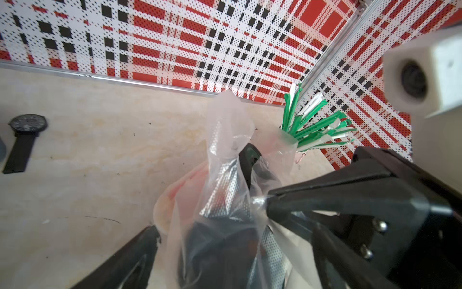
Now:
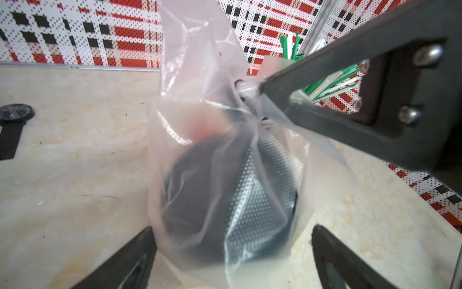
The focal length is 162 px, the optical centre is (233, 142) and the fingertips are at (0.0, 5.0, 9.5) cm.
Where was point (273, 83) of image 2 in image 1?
[278, 203]
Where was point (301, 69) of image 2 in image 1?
[298, 202]
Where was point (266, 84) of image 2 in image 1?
[273, 201]
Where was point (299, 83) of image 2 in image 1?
[297, 208]
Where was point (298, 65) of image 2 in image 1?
[296, 192]
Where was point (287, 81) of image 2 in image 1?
[288, 205]
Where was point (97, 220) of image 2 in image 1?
[98, 243]
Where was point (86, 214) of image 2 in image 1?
[89, 236]
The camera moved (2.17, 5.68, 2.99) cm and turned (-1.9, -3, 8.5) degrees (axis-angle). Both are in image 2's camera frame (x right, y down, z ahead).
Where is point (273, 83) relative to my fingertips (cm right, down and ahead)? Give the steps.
In image 1: (278, 203)
Lens distortion: small, but non-square pixels can throw off triangulation
Depth ≈ 8.3 cm
Right of the camera ≈ 2.1 cm
Down from the camera ≈ -2.8 cm
Offset = (right, down, depth) − fingertips = (2.1, -2.8, 8.3) − (0.0, 5.0, 9.5) = (2.1, -7.8, -1.2) cm
Is that point where the fingertips would close? no
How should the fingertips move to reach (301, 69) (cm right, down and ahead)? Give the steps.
In image 1: (298, 202)
Lens distortion: small, but non-square pixels can throw off triangulation
Depth ≈ 7.7 cm
Right of the camera ≈ 3.2 cm
Down from the camera ≈ -3.2 cm
Offset = (right, down, depth) − fingertips = (3.2, -3.2, 7.7) − (0.0, 5.0, 9.5) = (3.2, -8.2, -1.8) cm
Is that point where the fingertips would close? no
